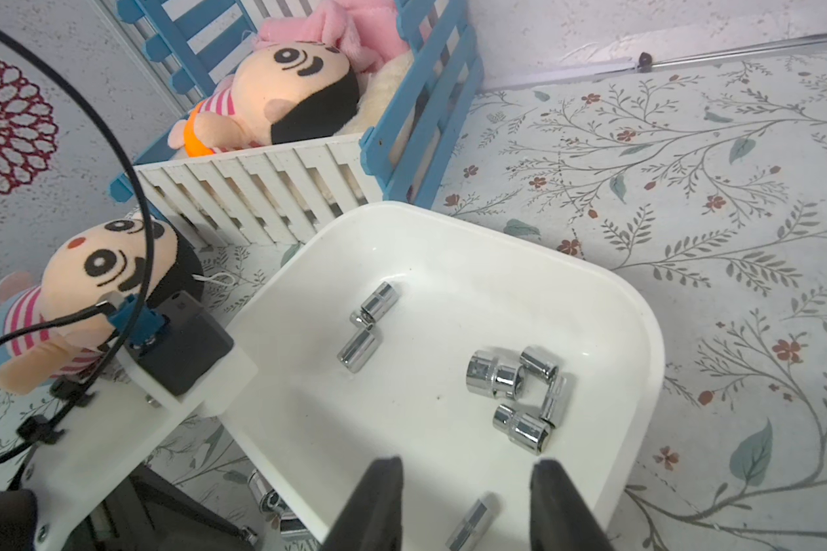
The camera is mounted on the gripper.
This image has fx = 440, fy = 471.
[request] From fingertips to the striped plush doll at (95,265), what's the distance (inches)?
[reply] 15.0 inches.
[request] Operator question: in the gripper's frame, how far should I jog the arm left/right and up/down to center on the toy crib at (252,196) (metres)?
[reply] Left by 0.198 metres; down by 0.064 metres.
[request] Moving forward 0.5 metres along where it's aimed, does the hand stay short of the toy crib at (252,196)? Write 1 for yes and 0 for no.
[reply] 0
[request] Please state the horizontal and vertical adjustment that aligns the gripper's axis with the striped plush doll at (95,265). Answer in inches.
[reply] Left by 11.4 inches; down by 3.3 inches.
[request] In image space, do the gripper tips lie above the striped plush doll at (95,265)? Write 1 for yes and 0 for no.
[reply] 0.
